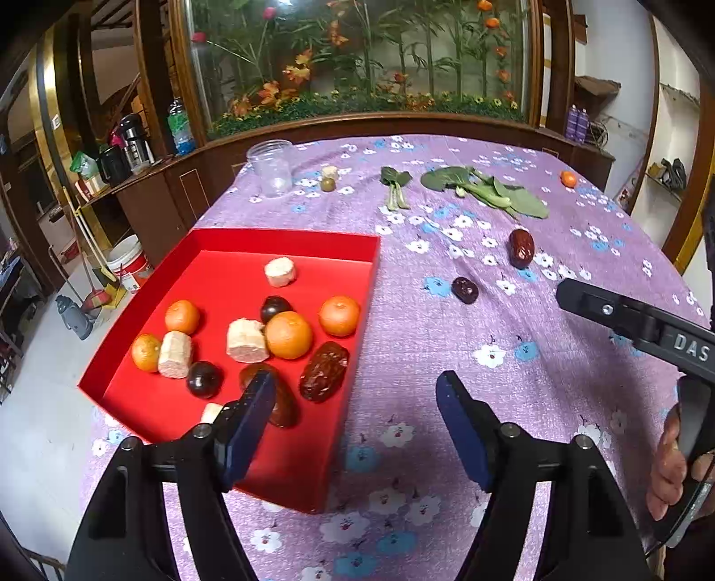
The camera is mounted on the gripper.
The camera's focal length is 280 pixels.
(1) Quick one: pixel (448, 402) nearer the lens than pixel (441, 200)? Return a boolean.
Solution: true
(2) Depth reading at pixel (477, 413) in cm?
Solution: around 8.0 centimetres
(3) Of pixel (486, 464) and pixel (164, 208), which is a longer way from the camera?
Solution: pixel (164, 208)
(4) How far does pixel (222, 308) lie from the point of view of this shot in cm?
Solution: around 24.1 centimetres
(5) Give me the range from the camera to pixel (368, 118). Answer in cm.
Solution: around 106.5 centimetres
